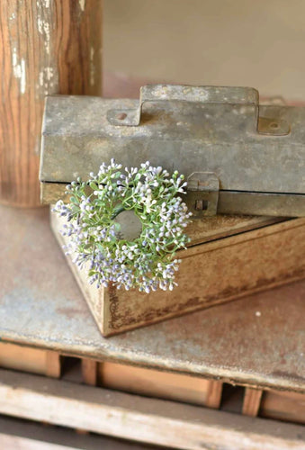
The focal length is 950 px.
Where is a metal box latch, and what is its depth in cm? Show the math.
Pixel: (202, 193)
Endpoints: (201, 216), (203, 172)
Size in the image = sqrt((203 - 201)^2 + (216 - 172)^2) = 44 px
Actual size ≈ 3.8 cm
Distance from the camera = focal length * actual size / size in the image = 950 * 3.8 / 44 = 82.0 cm
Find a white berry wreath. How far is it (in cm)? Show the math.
Pixel: (105, 229)
Endpoints: (91, 174), (170, 289)
Size in the image = sqrt((170 - 91)^2 + (289 - 174)^2) = 140 px
Actual size ≈ 11.3 cm
Distance from the camera = focal length * actual size / size in the image = 950 * 11.3 / 140 = 76.7 cm
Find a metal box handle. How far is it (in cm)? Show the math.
Pixel: (184, 97)
Endpoints: (107, 113), (256, 92)
Size in the image = sqrt((256 - 107)^2 + (113 - 92)^2) = 150 px
Actual size ≈ 13.3 cm
Distance from the camera = focal length * actual size / size in the image = 950 * 13.3 / 150 = 84.2 cm
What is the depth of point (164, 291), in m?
0.862
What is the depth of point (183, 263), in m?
0.840
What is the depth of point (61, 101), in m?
0.863
